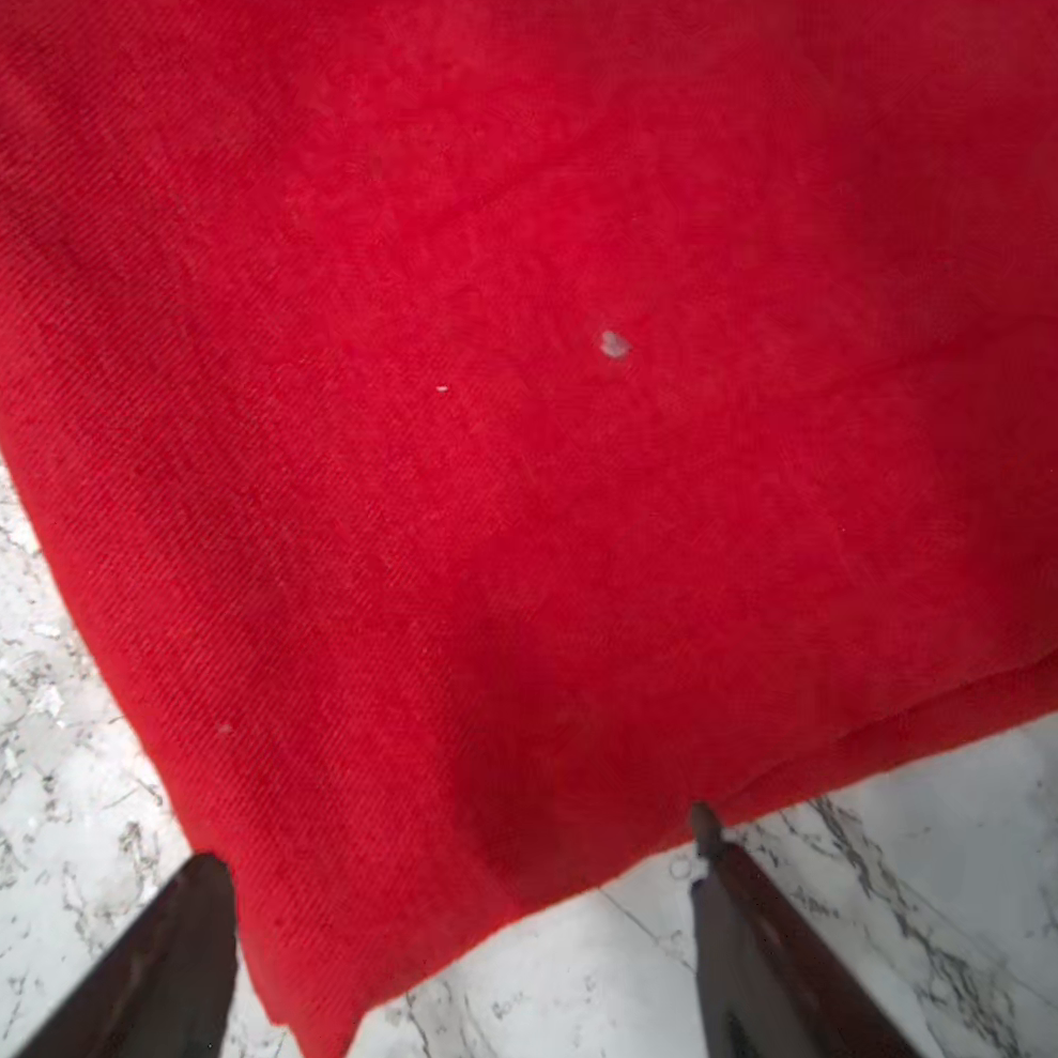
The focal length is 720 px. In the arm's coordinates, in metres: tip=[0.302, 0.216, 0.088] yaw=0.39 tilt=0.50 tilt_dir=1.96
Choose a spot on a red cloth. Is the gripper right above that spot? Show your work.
Red cloth: pixel (1011, 182)
Spot straight below the gripper: (465, 758)
Offset right in the picture ~ 0.113 m
Offset up in the picture ~ 0.115 m
Picture right, in the arm's axes = (cos(yaw), sin(yaw)) = (cos(0.39), sin(0.39)) = (0.925, 0.380)
Picture up, in the arm's axes = (-sin(yaw), cos(yaw)) = (-0.380, 0.925)
Move = offset right * picture right + offset up * picture up = 0.113 * (0.925, 0.380) + 0.115 * (-0.380, 0.925) = (0.061, 0.149) m
New position = tip + move = (0.302, 0.216) + (0.061, 0.149) = (0.363, 0.365) m
Distance to move = sqrt(0.061**2 + 0.149**2) = 0.161 m
Lined up (within 0.02 m)? 0.161 >= 0.02, so no
